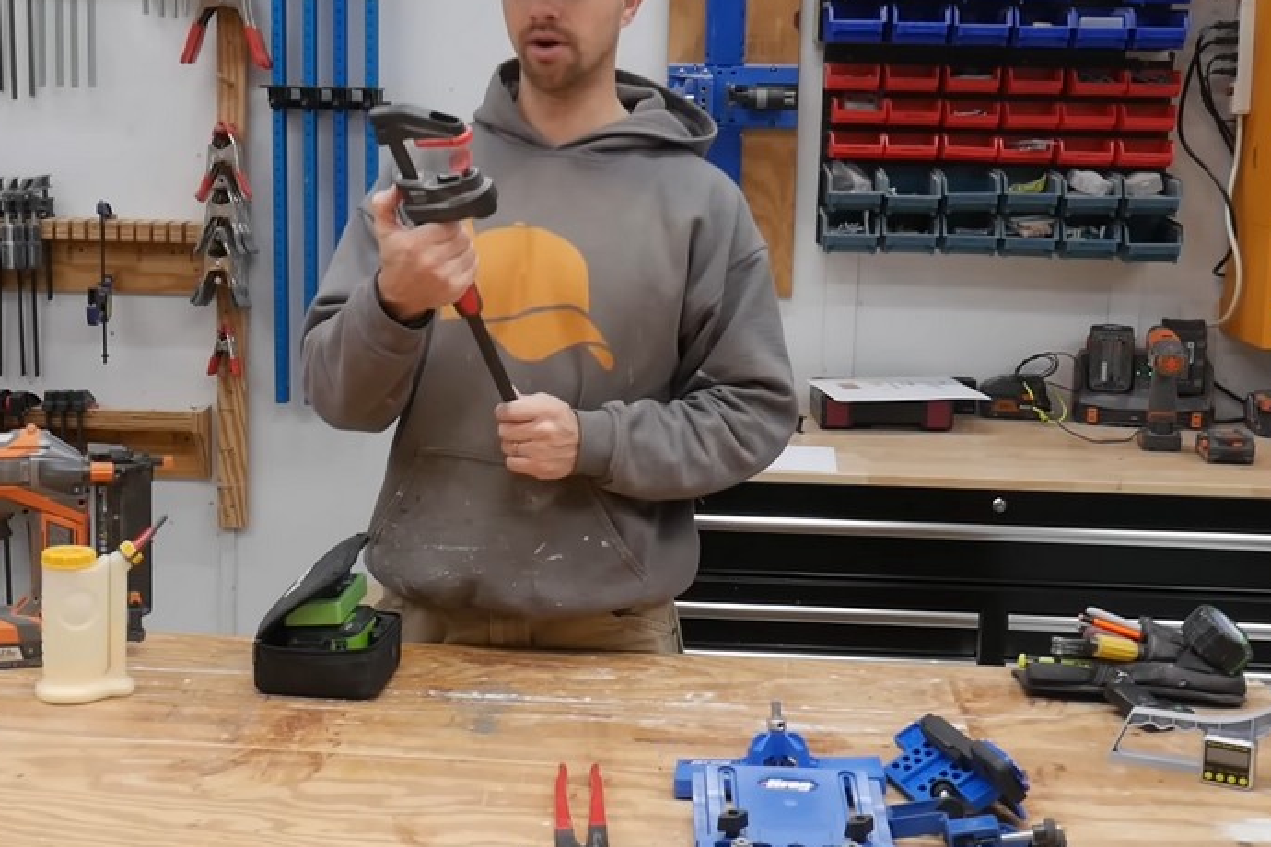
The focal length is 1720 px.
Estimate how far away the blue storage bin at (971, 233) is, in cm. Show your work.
Edges: (938, 237), (998, 237)
Actual span ≈ 13.1 cm
Apparent span = 998 − 938 = 60 px
Depth = focal length × actual span ÷ apparent span = 1720 × 13.1 ÷ 60 = 375.5 cm
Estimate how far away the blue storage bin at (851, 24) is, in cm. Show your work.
Edges: (820, 21), (888, 21)
Actual span ≈ 14.5 cm
Apparent span = 888 − 820 = 68 px
Depth = focal length × actual span ÷ apparent span = 1720 × 14.5 ÷ 68 = 366.8 cm
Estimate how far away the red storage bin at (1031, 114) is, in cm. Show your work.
Edges: (1001, 115), (1060, 117)
Actual span ≈ 12.8 cm
Apparent span = √((1060 − 1001)² + (117 − 115)²) = 59 px
Depth = focal length × actual span ÷ apparent span = 1720 × 12.8 ÷ 59 = 373.2 cm
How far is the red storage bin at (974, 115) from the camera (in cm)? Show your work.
Edges: (942, 112), (1000, 115)
Actual span ≈ 12.6 cm
Apparent span = √((1000 − 942)² + (115 − 112)²) = 58 px
Depth = focal length × actual span ÷ apparent span = 1720 × 12.6 ÷ 58 = 373.7 cm
